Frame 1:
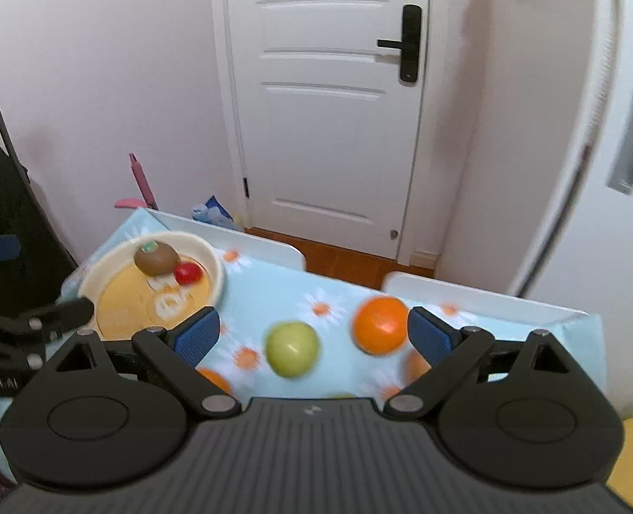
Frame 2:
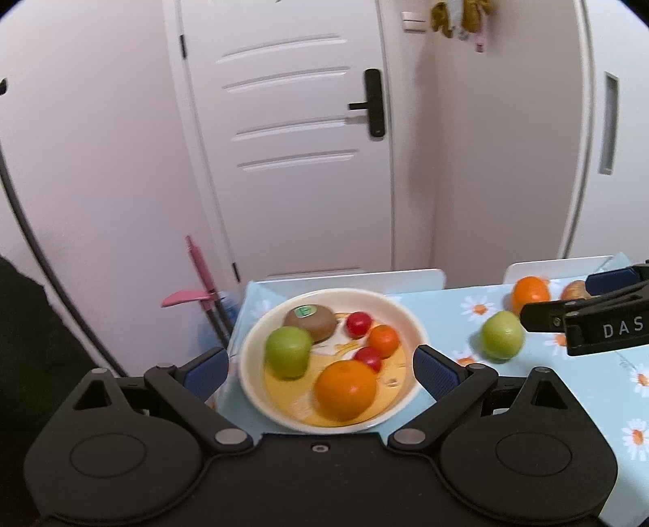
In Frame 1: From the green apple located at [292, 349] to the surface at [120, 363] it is 0.210 meters.
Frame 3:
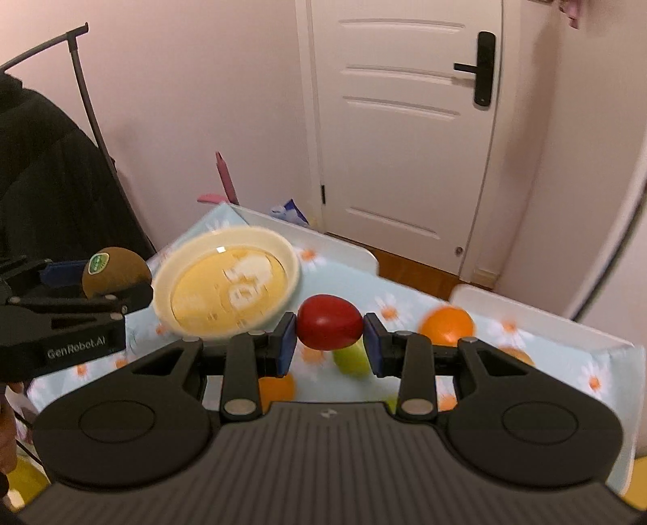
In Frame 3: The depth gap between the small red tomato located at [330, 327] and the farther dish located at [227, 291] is 0.254 meters.
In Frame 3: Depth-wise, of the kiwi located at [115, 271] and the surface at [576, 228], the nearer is the kiwi located at [115, 271].
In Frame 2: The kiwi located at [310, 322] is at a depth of 0.341 meters.
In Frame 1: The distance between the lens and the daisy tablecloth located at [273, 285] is 0.391 meters.
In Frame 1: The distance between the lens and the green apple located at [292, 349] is 0.279 meters.
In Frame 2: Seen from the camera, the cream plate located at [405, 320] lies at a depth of 0.338 meters.
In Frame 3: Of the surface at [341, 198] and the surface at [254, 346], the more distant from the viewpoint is the surface at [341, 198].
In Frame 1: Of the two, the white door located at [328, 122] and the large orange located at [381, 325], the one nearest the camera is the large orange.
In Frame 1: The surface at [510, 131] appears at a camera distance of 0.493 meters.
